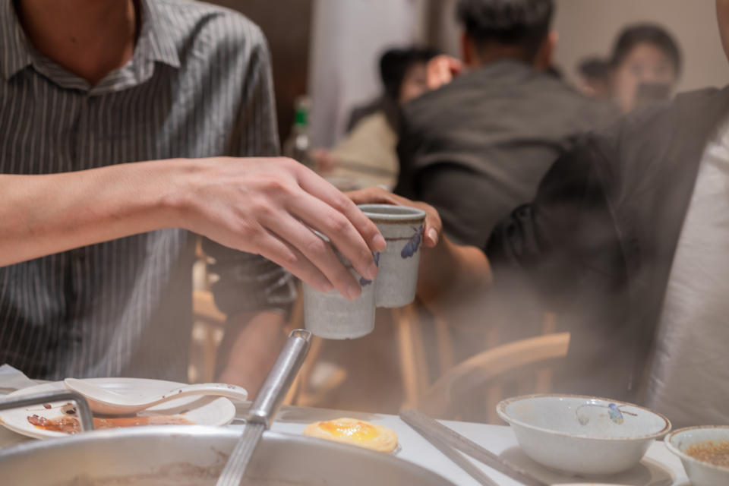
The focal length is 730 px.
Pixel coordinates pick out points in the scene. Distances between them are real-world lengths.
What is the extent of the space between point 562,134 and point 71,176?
147 cm

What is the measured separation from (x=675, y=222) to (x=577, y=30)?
387cm

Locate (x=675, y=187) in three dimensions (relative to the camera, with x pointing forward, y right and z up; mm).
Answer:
(1168, 498, 89)

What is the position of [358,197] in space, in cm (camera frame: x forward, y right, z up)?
(97, -1, 6)

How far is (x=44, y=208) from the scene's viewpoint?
86 centimetres

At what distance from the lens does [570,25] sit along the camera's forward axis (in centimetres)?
470

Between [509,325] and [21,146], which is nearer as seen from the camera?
[21,146]

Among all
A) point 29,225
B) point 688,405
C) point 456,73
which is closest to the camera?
point 29,225

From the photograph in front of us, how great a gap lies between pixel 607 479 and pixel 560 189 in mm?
693

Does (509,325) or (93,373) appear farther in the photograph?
(509,325)

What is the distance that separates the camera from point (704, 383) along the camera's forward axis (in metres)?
1.08

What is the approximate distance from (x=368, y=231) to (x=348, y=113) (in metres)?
3.31

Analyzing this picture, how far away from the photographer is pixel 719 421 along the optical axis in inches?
41.8

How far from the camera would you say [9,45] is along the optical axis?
1142 mm

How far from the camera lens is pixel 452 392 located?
1.26 meters

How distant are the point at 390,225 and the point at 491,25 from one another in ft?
5.38

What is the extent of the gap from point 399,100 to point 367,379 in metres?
1.52

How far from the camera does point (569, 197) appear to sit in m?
1.31

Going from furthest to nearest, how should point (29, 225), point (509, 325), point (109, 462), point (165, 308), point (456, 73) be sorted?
point (456, 73), point (509, 325), point (165, 308), point (29, 225), point (109, 462)

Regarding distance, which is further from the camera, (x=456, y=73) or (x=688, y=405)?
(x=456, y=73)

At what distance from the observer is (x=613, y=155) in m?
1.26

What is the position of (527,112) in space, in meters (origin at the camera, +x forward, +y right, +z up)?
(2.06, 0.46, 0.37)

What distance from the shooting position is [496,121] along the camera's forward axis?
2.04 m
